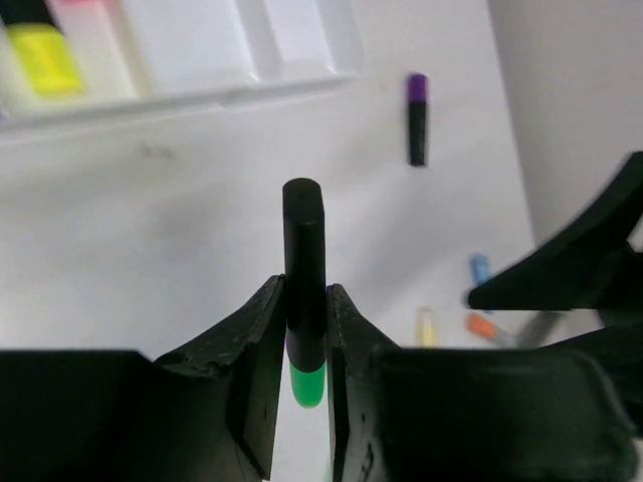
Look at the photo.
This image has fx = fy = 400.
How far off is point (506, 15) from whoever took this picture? 628 mm
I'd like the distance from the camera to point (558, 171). 653 mm
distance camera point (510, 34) 633 mm
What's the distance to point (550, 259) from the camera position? 226 mm
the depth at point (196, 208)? 295 mm
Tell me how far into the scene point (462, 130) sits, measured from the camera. 525 mm
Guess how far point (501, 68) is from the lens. 606 mm
